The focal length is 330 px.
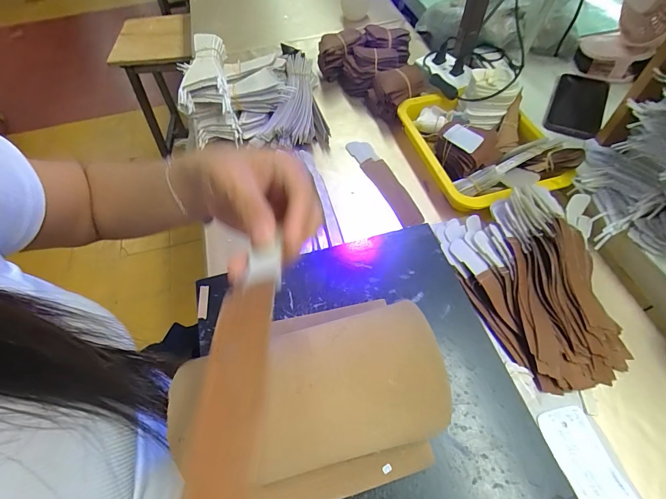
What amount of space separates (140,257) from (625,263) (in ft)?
4.920

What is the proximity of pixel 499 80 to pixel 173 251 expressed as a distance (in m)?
1.281

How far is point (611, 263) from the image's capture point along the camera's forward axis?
446mm

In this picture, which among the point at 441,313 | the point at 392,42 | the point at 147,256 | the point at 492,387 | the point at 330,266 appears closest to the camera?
the point at 492,387

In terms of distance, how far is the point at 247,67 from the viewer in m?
0.617

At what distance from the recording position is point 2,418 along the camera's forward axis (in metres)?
0.166

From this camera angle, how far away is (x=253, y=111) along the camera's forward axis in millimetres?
590

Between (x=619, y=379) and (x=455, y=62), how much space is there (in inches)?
22.74

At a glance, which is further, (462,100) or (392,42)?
(392,42)

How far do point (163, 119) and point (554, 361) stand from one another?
1.867 metres

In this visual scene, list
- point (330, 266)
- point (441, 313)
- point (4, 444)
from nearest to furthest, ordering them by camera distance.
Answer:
point (4, 444) < point (441, 313) < point (330, 266)

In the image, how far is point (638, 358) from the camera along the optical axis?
390 mm

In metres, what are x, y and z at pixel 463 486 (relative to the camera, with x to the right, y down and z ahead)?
(0.113, 0.205, 0.290)

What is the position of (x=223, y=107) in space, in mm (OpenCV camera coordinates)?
(-178, -229, 541)

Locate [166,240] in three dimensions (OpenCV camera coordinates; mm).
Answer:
(-677, -38, 1363)

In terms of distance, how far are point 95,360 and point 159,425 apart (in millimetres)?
70

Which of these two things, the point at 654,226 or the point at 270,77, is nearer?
the point at 654,226

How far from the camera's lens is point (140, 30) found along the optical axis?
121.9 cm

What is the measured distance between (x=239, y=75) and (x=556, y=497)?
71.4 centimetres

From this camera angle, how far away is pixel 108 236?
370mm

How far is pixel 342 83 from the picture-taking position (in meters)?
0.666

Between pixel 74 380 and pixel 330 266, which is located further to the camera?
pixel 330 266

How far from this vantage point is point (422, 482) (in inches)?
11.51
